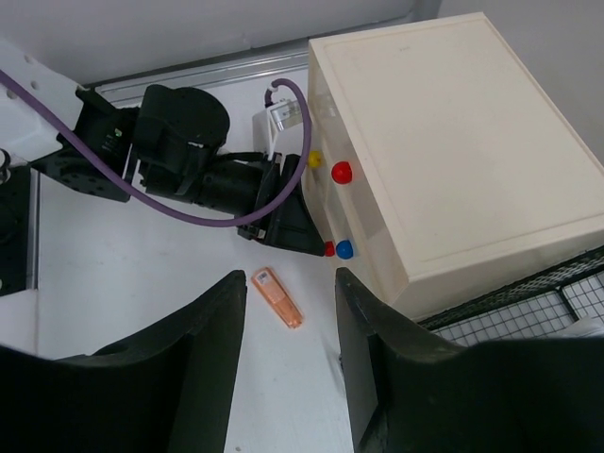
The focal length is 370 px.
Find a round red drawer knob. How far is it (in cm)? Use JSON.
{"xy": [341, 172], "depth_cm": 30.4}
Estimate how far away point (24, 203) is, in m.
0.509
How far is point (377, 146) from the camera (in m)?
0.274
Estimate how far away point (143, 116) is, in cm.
28.3
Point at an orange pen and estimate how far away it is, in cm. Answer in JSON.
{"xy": [265, 280], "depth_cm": 46.4}
